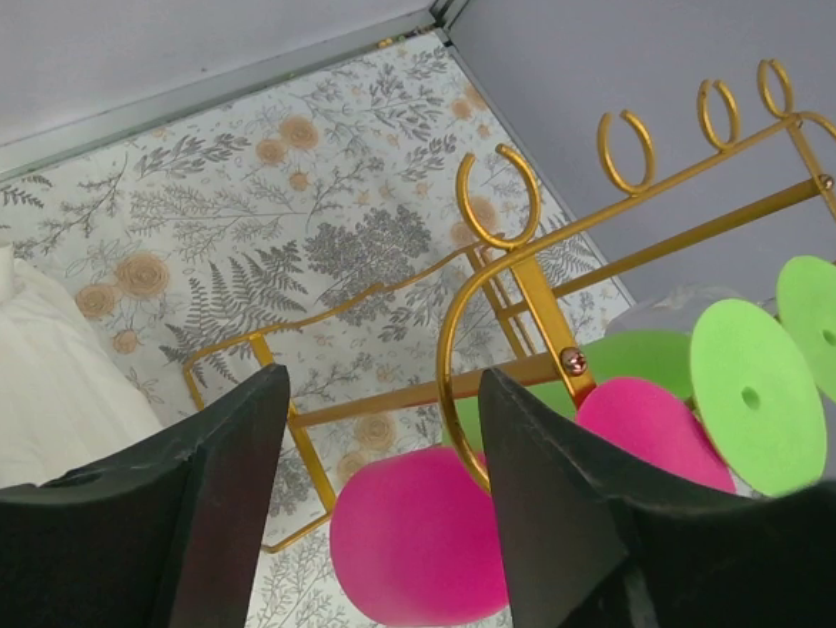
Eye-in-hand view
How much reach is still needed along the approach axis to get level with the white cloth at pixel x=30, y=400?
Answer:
About 9.6 cm.
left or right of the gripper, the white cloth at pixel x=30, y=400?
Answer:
Left, I think.
